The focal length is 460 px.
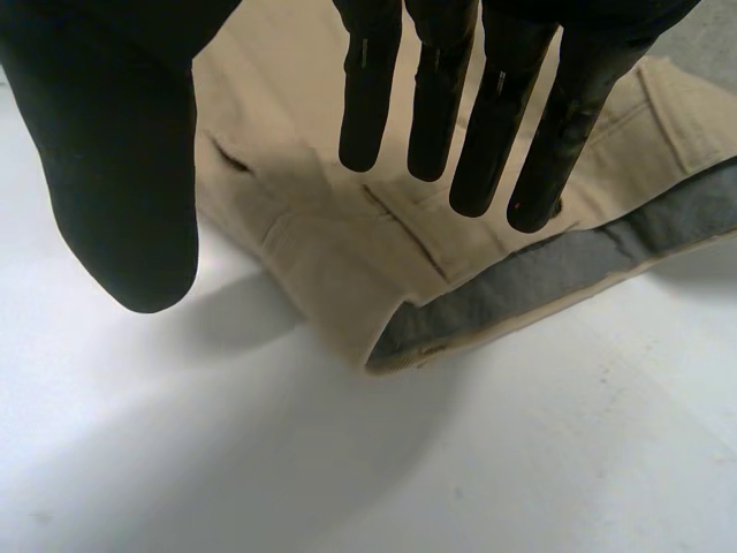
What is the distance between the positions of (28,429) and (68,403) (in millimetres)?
13

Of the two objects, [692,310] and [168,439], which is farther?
[692,310]

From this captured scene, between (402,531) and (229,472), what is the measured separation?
0.06 m

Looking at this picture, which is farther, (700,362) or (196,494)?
(700,362)

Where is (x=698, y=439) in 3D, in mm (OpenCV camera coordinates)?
(135, 67, 181)

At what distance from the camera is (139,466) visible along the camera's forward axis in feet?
0.49

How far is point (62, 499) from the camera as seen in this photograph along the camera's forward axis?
0.14 meters

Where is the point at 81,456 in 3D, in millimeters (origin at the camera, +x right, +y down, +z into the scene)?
(-94, 61, 149)

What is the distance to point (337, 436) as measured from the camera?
0.531ft

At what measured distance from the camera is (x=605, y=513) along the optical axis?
6.28 inches

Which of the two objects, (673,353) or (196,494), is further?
(673,353)

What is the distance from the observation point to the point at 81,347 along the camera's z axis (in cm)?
16.6

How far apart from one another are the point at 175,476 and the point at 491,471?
0.11 meters

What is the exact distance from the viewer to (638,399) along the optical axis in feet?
0.61

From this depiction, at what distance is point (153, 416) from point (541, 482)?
14.0 cm

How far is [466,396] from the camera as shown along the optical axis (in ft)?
0.57

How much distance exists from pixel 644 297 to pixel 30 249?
274 millimetres

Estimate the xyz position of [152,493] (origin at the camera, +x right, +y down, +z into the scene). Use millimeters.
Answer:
(-69, 72, 147)

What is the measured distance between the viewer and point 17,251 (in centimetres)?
18.3

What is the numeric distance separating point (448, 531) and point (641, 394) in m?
0.10

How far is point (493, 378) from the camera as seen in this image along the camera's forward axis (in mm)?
179
